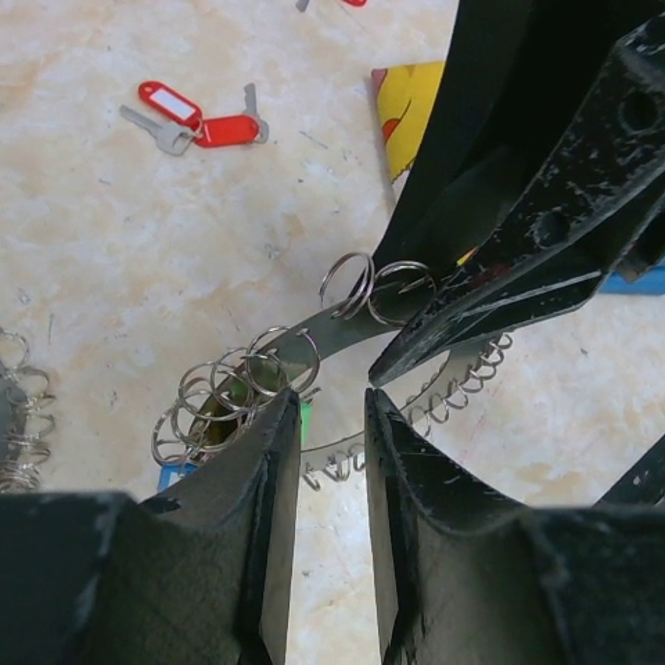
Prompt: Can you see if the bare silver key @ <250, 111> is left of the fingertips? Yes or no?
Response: yes

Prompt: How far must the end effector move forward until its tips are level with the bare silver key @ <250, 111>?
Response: roughly 299 mm

